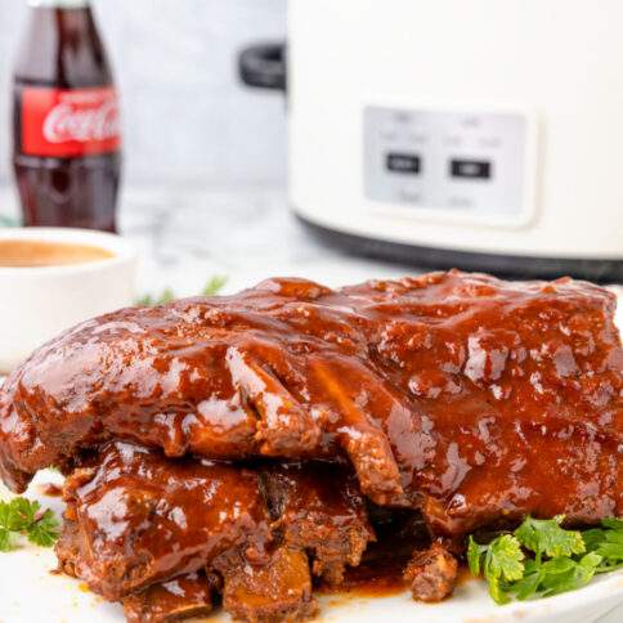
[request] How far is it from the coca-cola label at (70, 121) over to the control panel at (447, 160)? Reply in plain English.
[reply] The coca-cola label at (70, 121) and the control panel at (447, 160) are 0.234 m apart.
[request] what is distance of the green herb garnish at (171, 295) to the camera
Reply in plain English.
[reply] The range from the camera to the green herb garnish at (171, 295) is 1.068 m.
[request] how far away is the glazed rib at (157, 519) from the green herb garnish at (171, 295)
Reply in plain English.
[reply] distance from the green herb garnish at (171, 295) to the glazed rib at (157, 519) is roughly 0.362 m
